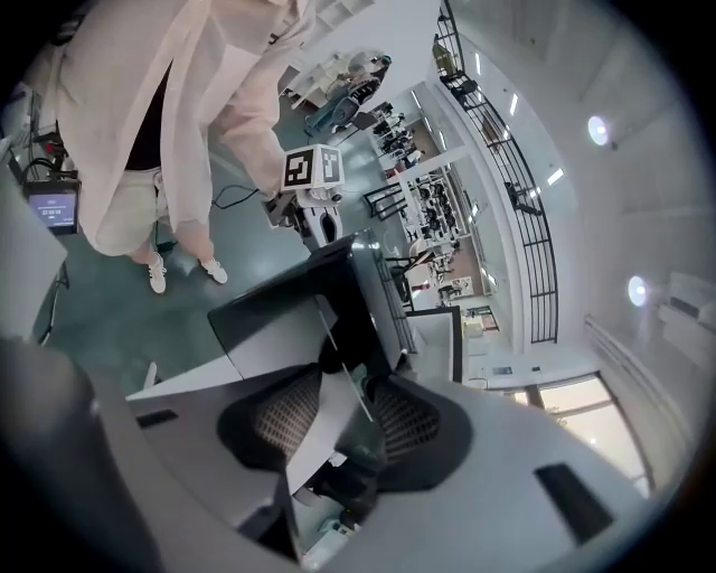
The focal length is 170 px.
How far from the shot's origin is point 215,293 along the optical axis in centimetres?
90.5

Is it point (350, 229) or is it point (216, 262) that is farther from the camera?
point (350, 229)

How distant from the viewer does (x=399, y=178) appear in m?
2.38

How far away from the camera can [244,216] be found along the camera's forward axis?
1152 millimetres

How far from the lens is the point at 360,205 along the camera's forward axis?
9.069 feet

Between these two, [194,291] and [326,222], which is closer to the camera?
[326,222]

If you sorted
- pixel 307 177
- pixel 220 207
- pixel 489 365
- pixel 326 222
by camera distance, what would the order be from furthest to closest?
pixel 489 365
pixel 220 207
pixel 326 222
pixel 307 177

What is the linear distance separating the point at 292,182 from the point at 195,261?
1.07 meters

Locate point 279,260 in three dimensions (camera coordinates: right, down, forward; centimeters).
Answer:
(-58.9, -20.2, 137.0)

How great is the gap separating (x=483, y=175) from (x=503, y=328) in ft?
15.09

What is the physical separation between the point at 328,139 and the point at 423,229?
11.216 ft

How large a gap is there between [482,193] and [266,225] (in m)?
5.65

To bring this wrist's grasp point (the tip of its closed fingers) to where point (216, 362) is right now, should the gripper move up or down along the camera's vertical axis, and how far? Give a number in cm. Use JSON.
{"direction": "down", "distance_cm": 42.0}

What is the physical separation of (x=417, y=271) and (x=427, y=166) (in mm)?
3351

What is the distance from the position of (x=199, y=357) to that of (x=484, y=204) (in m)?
6.46

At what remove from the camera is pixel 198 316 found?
798 mm

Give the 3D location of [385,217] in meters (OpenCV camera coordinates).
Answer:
(0.723, -1.305, 3.152)

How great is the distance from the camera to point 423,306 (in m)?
2.02

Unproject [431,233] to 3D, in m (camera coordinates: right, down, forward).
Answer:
(2.193, -1.346, 4.121)

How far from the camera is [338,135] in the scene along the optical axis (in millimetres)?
2723

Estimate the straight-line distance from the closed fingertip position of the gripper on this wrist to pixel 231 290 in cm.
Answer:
117.3

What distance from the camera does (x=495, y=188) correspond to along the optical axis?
9.327ft

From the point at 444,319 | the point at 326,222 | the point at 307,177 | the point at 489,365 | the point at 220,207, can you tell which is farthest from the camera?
the point at 489,365

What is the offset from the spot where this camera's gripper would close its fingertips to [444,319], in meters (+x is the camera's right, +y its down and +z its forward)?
(0.269, 0.044, 0.313)

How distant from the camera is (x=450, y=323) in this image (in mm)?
409

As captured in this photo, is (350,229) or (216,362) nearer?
(216,362)

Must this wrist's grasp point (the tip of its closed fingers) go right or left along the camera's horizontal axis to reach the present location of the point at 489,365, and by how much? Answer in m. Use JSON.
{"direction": "right", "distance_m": 3.575}
